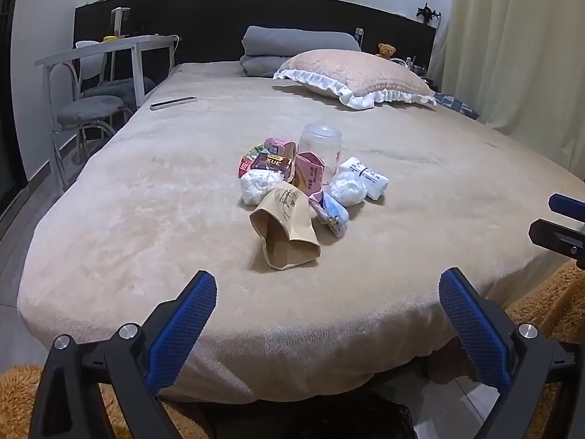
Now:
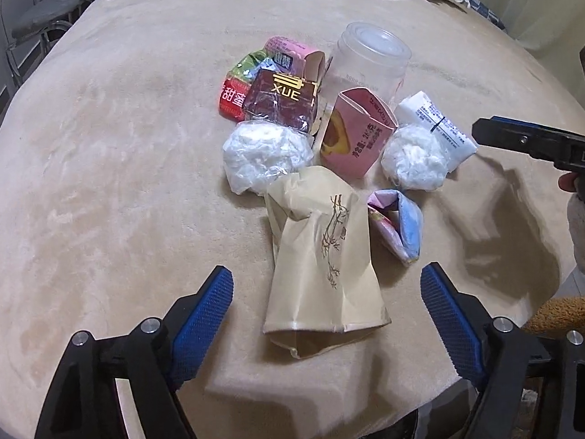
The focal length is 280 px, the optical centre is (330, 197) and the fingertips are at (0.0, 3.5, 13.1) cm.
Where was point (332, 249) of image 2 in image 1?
[285, 206]
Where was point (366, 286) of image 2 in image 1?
[306, 230]
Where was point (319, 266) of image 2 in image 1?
[277, 208]
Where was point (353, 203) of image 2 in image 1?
[299, 194]
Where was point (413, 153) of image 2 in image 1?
[339, 182]
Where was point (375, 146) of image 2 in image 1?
[317, 179]
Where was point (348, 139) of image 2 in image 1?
[304, 178]
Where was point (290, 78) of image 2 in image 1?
[276, 156]
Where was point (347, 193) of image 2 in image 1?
[295, 190]
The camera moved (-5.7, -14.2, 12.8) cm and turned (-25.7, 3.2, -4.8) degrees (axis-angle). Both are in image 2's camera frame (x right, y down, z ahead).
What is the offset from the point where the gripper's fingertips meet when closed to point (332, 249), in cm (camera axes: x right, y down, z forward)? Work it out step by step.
In image 1: (285, 206)
Lens distortion: small
Corrected for the turn = (285, 206) rotated by (25.7, -3.2, 4.8) degrees = (268, 67)
Disparity in y = 67 - 249 = -182 px
Pixels from centre = 67 - 197 = -130 px
Depth = (focal length * move down - pixels from centre * move ahead) / disparity = (280 * (-14.2) - (-130) * 12.8) / (-182) = (-3976 - (-1664)) / (-182) = -2312 / (-182) = 12.7 cm
Right of the camera = (x - centre x) * depth / focal length = (332 - 330) * 12.7 / 280 = 0.1 cm
Down from the camera = (y - centre y) * depth / focal length = (249 - 197) * 12.7 / 280 = 2.4 cm
From the fingertips = (right, down, depth) - fingertips = (0.1, 2.4, 12.7) - (0.0, 3.5, 13.1) = (0.1, -1.1, -0.4) cm
Is that point where the fingertips would close? maybe
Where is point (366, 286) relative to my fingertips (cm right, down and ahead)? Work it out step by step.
In image 1: (306, 230)
Lens distortion: small
Corrected for the turn = (306, 230) rotated by (25.7, -3.2, 4.8) degrees = (291, 98)
Disparity in y = 98 - 286 = -188 px
Pixels from centre = 98 - 197 = -99 px
Depth = (focal length * move down - pixels from centre * move ahead) / disparity = (280 * (-14.2) - (-99) * 12.8) / (-188) = (-3976 - (-1267.2)) / (-188) = -2708.8 / (-188) = 14.4 cm
Right of the camera ~ 1.9 cm
Down from the camera ~ 4.8 cm
From the fingertips = (right, down, depth) - fingertips = (1.9, 4.8, 14.4) - (0.0, 3.5, 13.1) = (1.9, 1.3, 1.3) cm
Is that point where the fingertips would close? maybe
